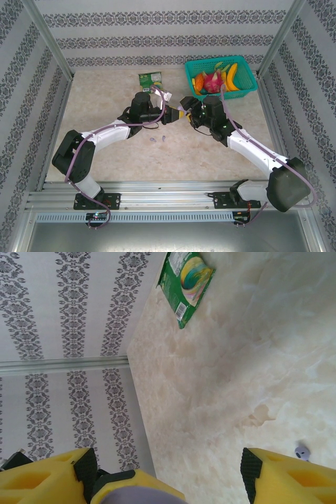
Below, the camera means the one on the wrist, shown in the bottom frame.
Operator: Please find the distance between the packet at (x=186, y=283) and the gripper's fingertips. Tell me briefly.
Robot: Measured at the fingertips, my distance to the packet at (x=186, y=283) is 35.8 centimetres.
